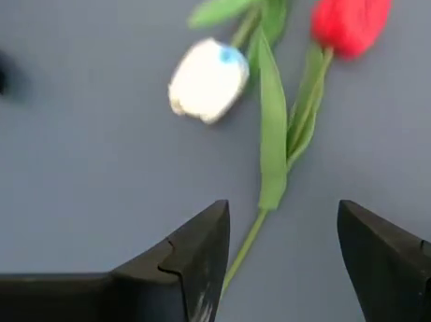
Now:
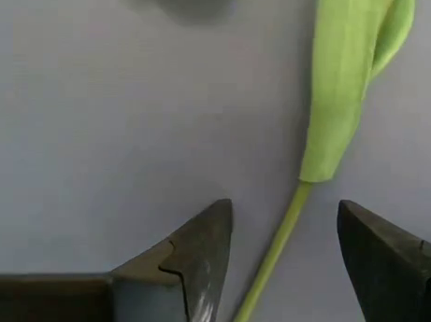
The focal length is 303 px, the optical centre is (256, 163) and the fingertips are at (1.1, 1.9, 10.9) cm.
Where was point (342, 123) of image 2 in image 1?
[279, 180]
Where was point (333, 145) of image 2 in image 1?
[275, 191]
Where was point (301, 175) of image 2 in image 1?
[261, 205]
